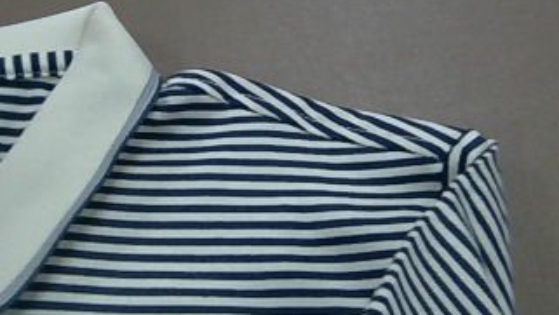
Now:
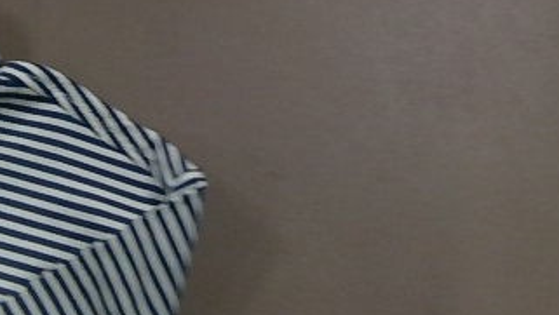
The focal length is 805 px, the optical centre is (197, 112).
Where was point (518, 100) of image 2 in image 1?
out of view
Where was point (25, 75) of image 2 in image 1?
[200, 82]
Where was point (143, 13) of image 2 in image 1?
[295, 2]
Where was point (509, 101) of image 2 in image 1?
out of view
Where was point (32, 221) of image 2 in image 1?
[266, 238]
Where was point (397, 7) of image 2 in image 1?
out of view
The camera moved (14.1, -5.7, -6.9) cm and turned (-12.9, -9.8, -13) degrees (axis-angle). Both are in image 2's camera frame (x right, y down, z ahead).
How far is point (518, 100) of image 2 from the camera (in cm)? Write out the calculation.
In image 1: out of view, so can't triangulate
Depth by eye ≈ 35.4 cm
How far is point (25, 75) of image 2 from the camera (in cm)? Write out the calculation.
In image 1: (200, 82)
Lens distortion: small
Corrected for the turn = (200, 82) rotated by (12.9, 9.8, 13) degrees = (369, -87)
Parallax in x = 369 − 25 = 344 px
Pixels from centre = 369 − 197 = 172 px
Depth = (focal length × move right − pixels from centre × move ahead) ÷ parallax = (805 × 14.1 − 172 × (-6.9)) ÷ 344 = (11350.5 − (-1186.8)) ÷ 344 = 12537.3 ÷ 344 = 36.4 cm
